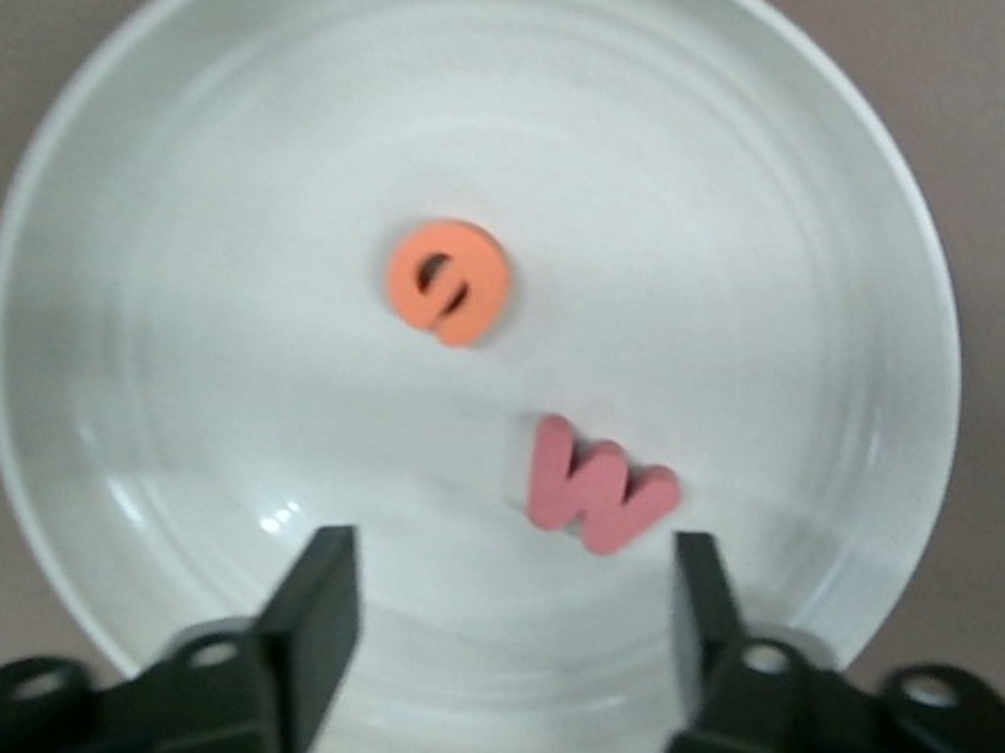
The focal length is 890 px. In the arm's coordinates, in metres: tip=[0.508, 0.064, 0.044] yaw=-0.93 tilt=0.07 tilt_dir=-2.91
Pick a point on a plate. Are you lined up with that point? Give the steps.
Plate: pixel (209, 383)
Where the gripper would land: (534, 484)
Gap right in the image ≈ -0.073 m
Gap up in the image ≈ 0.024 m
Image right, in the arm's axes = (cos(yaw), sin(yaw)) = (cos(-0.93), sin(-0.93)) = (0.598, -0.802)
Image up, in the arm's axes = (-sin(yaw), cos(yaw)) = (0.802, 0.598)
Move = gap right · image right + gap up · image up = -0.073 · (0.598, -0.802) + 0.024 · (0.802, 0.598) = (-0.024, 0.073) m
New position = tip + move = (0.508, 0.064) + (-0.024, 0.073) = (0.484, 0.137) m
Distance to move = √((-0.024)² + 0.073²) = 0.077 m
Lined up (within 0.02 m)? 0.077 ≥ 0.02, so no
